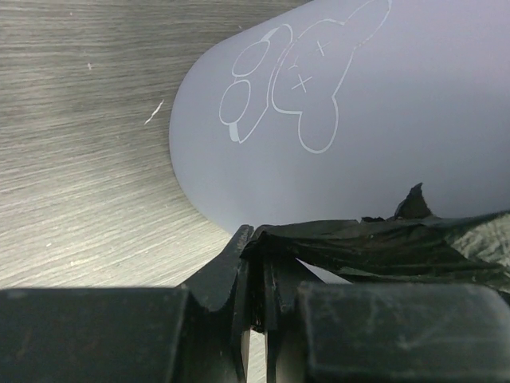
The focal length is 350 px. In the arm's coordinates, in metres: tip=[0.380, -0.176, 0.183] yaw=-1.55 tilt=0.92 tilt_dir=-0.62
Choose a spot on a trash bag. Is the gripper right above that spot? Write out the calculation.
Trash bag: pixel (410, 254)
Where the gripper would land: (256, 234)
Gap right in the image: about 0.006 m
Gap up in the image: about 0.009 m (as if seen from straight overhead; perspective puts the point's pixel below the landing spot)
Image right, in the arm's axes = (cos(yaw), sin(yaw)) = (cos(-1.55), sin(-1.55)) = (0.021, -1.000)
Image up, in the arm's axes = (-sin(yaw), cos(yaw)) = (1.000, 0.021)
Move = gap right * image right + gap up * image up = 0.006 * (0.021, -1.000) + 0.009 * (1.000, 0.021) = (0.009, -0.006) m
Target = tip + move = (0.380, -0.176) + (0.009, -0.006) = (0.389, -0.182) m
Distance to move = sqrt(0.009^2 + (-0.006)^2) = 0.011 m
Lined up (within 0.02 m)? 0.011 < 0.02, so yes
